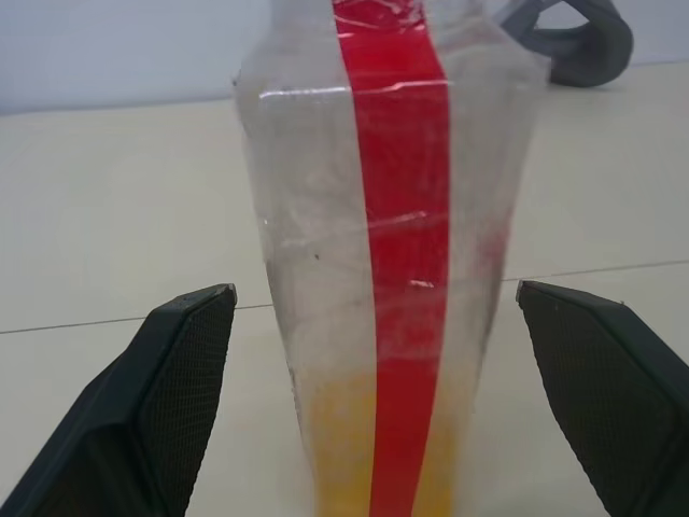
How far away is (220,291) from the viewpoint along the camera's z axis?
94 mm

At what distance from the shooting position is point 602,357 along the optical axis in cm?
7.0

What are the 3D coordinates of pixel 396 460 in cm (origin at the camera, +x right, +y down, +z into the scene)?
(1.2, 4.6, 9.6)

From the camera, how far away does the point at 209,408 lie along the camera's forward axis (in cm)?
8.1

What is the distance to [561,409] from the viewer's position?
8.2 centimetres

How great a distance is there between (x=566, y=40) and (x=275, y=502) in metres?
0.496

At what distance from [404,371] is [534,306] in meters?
0.032

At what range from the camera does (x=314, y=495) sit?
11.3cm

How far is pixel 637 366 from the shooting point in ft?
0.207

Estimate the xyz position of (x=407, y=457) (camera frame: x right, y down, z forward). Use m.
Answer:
(0.014, 0.045, 0.096)

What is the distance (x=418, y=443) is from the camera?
96 mm

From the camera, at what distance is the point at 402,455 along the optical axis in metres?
0.096

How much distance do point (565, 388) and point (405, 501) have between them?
4.8 centimetres

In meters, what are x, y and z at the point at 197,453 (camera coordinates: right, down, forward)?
(-0.026, 0.034, 0.074)

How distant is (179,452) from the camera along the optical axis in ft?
0.220

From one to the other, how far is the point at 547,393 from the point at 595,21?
0.465 meters
